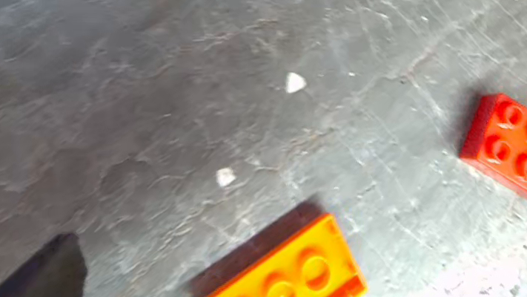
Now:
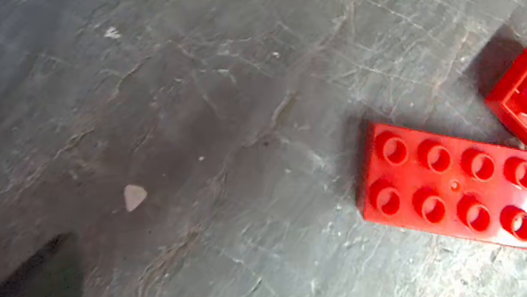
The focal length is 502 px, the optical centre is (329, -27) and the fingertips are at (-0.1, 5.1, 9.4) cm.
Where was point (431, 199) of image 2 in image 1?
out of view
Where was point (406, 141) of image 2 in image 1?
[522, 112]
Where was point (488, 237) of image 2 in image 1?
out of view
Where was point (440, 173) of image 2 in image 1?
out of view
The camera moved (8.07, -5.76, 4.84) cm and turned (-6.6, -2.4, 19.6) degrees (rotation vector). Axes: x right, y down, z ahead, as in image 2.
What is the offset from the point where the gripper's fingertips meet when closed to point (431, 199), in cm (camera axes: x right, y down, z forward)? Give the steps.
Same point in image 1: out of view, so can't triangulate
Depth by eye ≈ 17.6 cm
Right of the camera ≈ 3.6 cm
Down from the camera ≈ 7.4 cm
From the fingertips = (right, down, depth) − fingertips = (3.6, 7.4, 17.6) − (-0.1, 5.1, 9.4) = (3.7, 2.3, 8.2) cm
Would the fingertips close on that exact spot? no
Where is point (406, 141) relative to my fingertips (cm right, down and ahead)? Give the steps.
Same point in image 1: (522, 112)
Lens distortion: small
With the camera's turn undone = (522, 112) rotated by (6.6, 2.4, -19.6) degrees = (569, -21)
Parallax in x = 569 − 406 = 163 px
Pixels from centre = 569 − 329 = 240 px
Depth = (focal length × move right − pixels from centre × move ahead) / parallax = (502 × 8.07 − 240 × 4.84) / 163 = (4051.14 − 1161.6) / 163 = 2889.54 / 163 = 17.7 cm
Right of the camera ≈ 2.7 cm
Down from the camera ≈ 5.5 cm
From the fingertips = (right, down, depth) − fingertips = (2.7, 5.5, 17.7) − (-0.1, 5.1, 9.4) = (2.8, 0.4, 8.3) cm
Would the fingertips close on that exact spot? no
